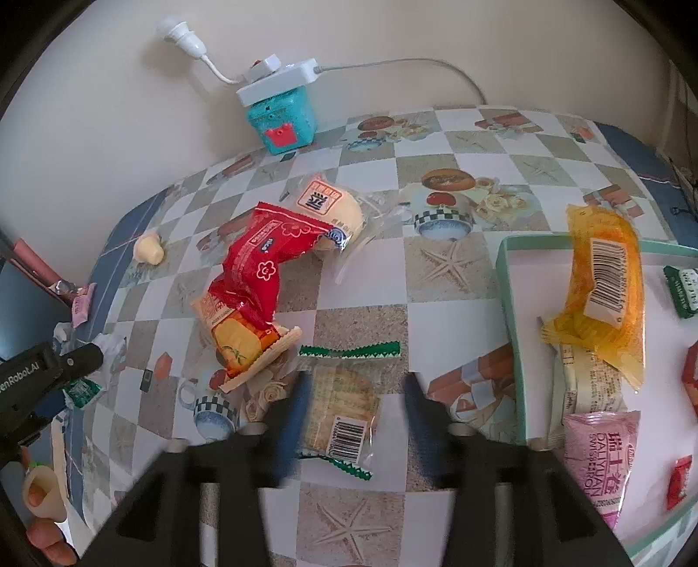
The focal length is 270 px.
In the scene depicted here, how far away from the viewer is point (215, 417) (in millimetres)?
177

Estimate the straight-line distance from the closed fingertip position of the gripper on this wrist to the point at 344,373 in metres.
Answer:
0.037

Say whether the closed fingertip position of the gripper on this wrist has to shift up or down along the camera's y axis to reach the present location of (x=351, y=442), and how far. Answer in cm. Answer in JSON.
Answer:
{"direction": "down", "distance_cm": 4.2}

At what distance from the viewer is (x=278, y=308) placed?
0.684 ft

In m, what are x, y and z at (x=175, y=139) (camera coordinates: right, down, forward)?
(-0.341, -0.321, 0.353)

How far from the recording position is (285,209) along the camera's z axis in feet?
0.647

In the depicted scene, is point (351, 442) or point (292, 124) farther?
point (292, 124)

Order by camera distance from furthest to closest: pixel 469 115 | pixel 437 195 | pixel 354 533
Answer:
pixel 469 115 → pixel 437 195 → pixel 354 533

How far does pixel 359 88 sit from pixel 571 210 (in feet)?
1.131

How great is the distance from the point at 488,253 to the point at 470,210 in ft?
0.159

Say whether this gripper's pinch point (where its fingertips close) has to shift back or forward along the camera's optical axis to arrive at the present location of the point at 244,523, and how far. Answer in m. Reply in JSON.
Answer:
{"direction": "back", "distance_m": 0.089}

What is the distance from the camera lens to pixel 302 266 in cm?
22.2

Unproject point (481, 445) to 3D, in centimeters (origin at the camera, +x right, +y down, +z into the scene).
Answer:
(3.6, 3.9, 6.3)

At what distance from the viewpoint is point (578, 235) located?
0.112 m

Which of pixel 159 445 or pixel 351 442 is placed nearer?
pixel 351 442

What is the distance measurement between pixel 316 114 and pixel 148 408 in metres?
0.458

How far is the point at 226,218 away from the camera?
0.296 meters

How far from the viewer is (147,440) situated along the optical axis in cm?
18.1

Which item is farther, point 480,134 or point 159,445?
point 480,134

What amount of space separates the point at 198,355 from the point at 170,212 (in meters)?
0.325

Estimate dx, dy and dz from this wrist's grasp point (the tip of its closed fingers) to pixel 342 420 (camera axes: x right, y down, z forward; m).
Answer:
(-0.008, 0.030, 0.020)

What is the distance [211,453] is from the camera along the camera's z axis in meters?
0.065

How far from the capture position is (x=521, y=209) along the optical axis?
19.4cm

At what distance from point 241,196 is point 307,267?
182 mm

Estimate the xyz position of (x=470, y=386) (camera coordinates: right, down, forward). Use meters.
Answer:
(0.071, 0.048, 0.146)

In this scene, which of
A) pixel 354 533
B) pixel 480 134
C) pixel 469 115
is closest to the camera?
pixel 354 533

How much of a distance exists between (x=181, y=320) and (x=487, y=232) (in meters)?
0.298
